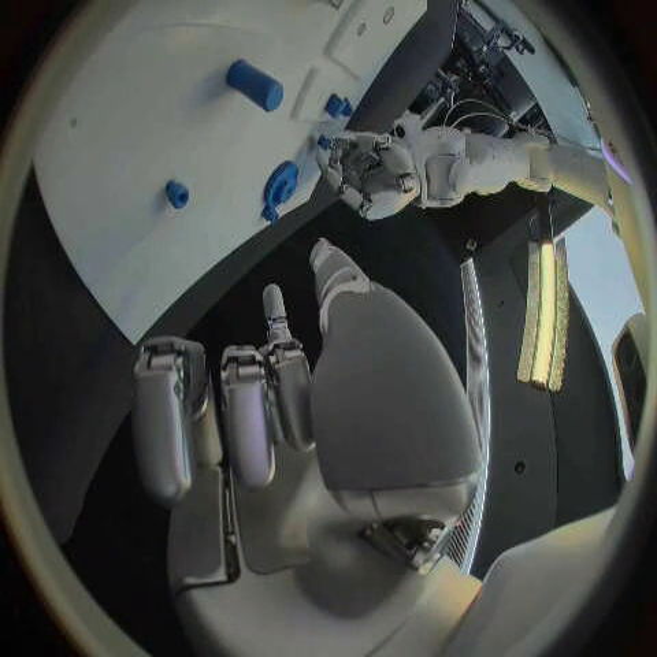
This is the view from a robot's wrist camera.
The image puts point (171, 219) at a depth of 4.5 in.
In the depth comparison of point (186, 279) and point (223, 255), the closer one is point (186, 279).
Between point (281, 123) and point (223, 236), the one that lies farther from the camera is point (223, 236).
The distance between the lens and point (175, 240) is 5.2 in.
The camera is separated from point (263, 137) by 5.6 in.
